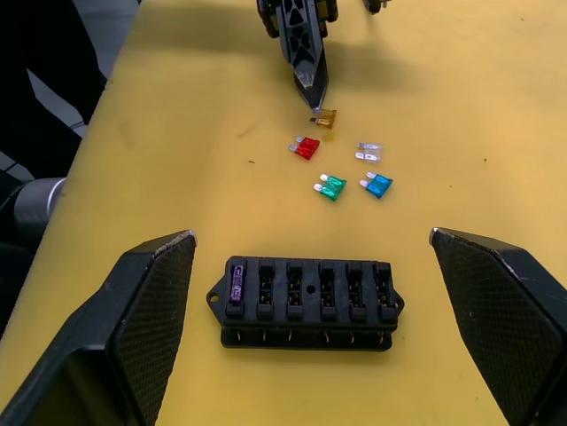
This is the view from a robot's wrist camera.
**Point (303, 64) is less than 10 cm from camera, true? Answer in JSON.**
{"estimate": false}

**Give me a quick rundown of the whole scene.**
A black fuse box sits on a yellow tabletop between two dark gripper fingers, with a purple fuse in its leftmost slot. Loose red, green, blue, clear and amber fuses lie beyond it, and the tip of another black tool or gripper is by the amber one. Something dark is visible past the table edge at the left.

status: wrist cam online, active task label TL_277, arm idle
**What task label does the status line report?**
The active task label is TL_277.

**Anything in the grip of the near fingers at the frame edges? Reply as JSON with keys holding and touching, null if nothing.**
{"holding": null, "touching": null}

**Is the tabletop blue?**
No, it's yellow.

